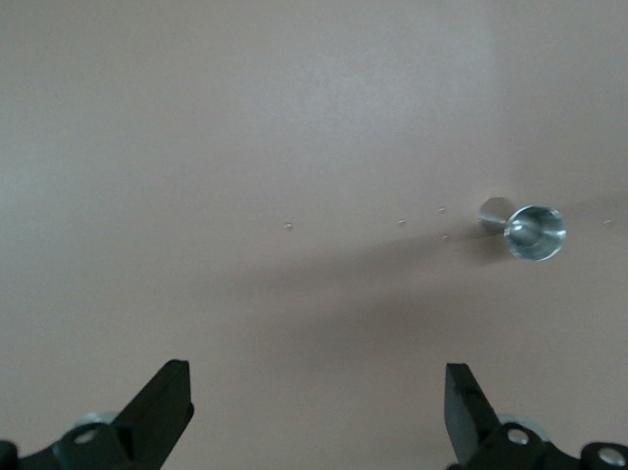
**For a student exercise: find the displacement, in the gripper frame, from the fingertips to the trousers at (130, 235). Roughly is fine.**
I don't see any trousers in this image.

